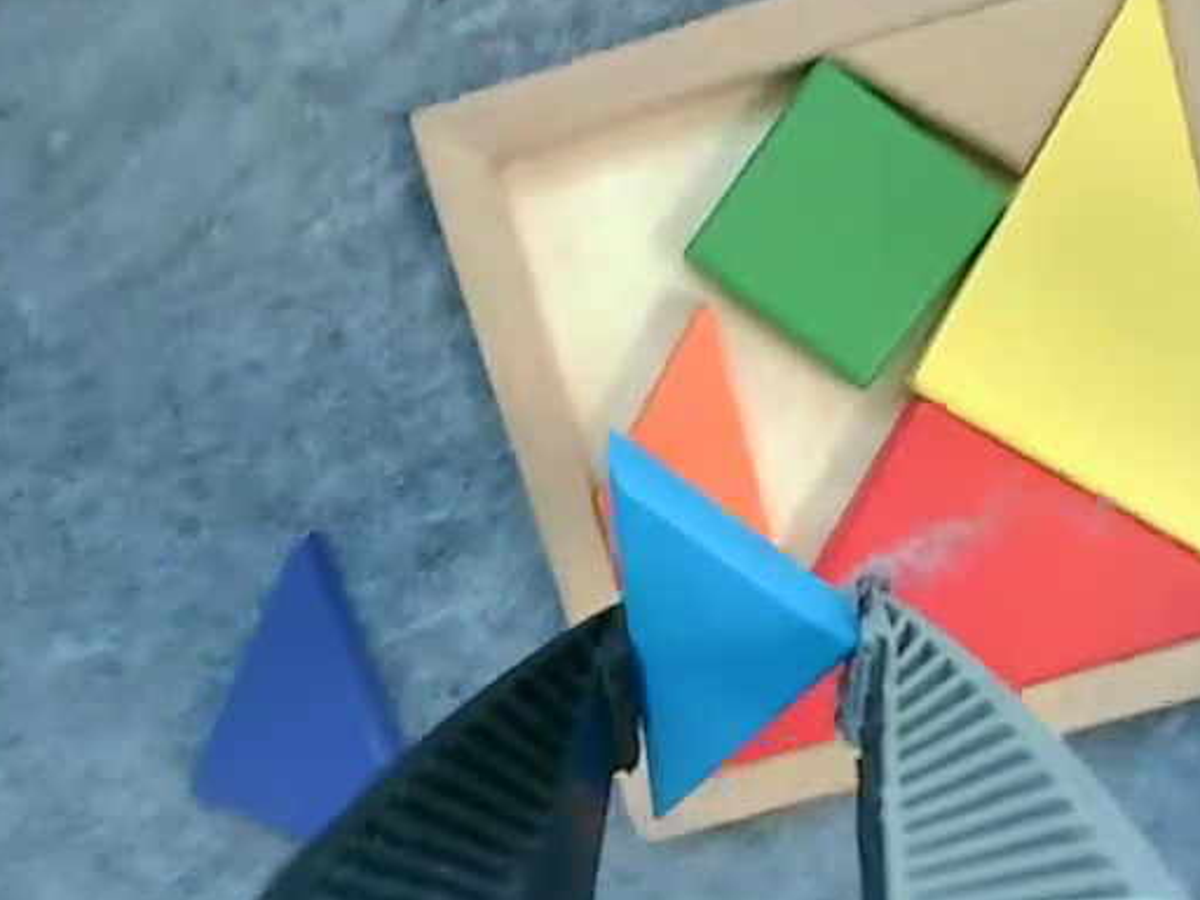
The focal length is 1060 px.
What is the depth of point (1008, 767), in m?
0.096
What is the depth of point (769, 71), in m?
0.157
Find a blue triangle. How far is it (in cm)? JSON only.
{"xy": [303, 734], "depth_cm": 17.1}
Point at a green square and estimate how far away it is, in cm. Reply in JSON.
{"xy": [854, 214], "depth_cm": 15.7}
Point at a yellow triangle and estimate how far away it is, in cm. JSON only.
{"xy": [1083, 348], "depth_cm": 15.8}
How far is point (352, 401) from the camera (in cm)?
17.3
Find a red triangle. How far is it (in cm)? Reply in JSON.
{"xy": [1041, 577], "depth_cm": 16.4}
